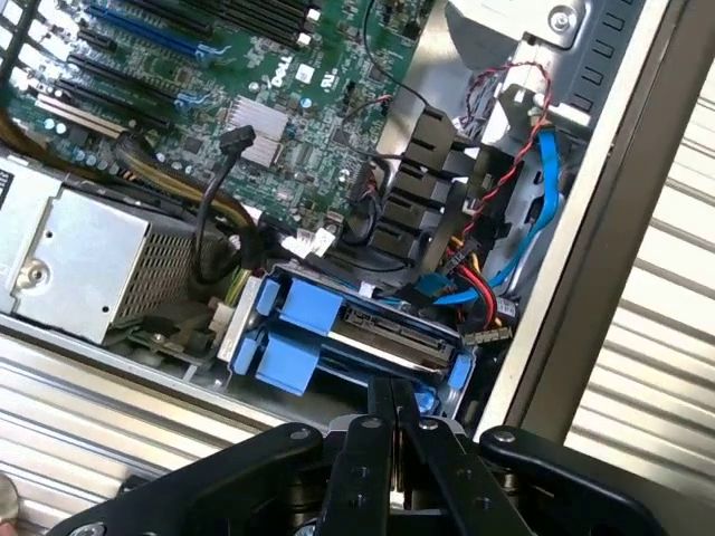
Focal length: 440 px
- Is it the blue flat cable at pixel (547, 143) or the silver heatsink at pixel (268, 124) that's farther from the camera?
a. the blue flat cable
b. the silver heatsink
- b
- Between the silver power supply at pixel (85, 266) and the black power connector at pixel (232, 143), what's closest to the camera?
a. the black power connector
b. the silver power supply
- b
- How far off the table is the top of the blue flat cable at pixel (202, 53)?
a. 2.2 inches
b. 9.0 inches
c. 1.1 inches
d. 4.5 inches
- c
